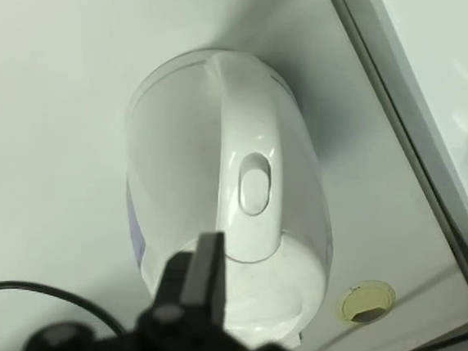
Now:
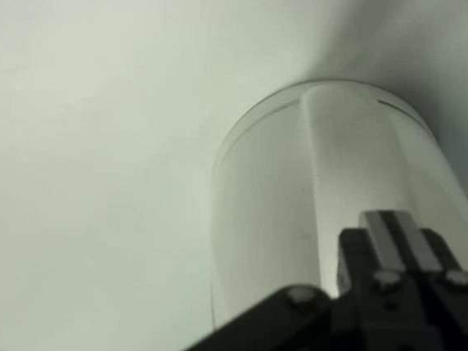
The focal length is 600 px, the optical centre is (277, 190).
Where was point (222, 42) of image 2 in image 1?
[150, 8]
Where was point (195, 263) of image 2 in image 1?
[102, 181]
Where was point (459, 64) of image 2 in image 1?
[322, 53]
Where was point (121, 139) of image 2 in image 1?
[55, 72]
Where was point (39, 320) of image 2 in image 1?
out of view
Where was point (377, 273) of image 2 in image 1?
on the gripper
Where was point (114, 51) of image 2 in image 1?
[61, 0]
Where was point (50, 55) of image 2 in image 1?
out of view
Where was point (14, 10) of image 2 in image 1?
out of view
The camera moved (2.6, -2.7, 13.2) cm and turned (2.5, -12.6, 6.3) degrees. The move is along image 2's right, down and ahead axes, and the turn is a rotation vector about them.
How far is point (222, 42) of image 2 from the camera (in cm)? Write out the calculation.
Same point in image 1: (150, 8)
Lens distortion: small
Without the rotation = (150, 8) rotated by (-2.5, 12.6, -6.3) degrees = (267, 48)
Parallax in x = 267 − 222 = 45 px
Pixels from centre = 267 − 277 = -10 px
Depth = (focal length × move right − pixels from centre × move ahead) ÷ parallax = (600 × 2.6 − (-10) × 13.2) ÷ 45 = (1560 − (-132)) ÷ 45 = 1692 ÷ 45 = 37.6 cm
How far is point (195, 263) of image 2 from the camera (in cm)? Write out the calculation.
Same point in image 1: (102, 181)
Lens distortion: small
Without the rotation = (102, 181) rotated by (-2.5, 12.6, -6.3) degrees = (240, 219)
Parallax in x = 240 − 195 = 45 px
Pixels from centre = 240 − 277 = -37 px
Depth = (focal length × move right − pixels from centre × move ahead) ÷ parallax = (600 × 2.6 − (-37) × 13.2) ÷ 45 = (1560 − (-488.4)) ÷ 45 = 2048.4 ÷ 45 = 45.5 cm
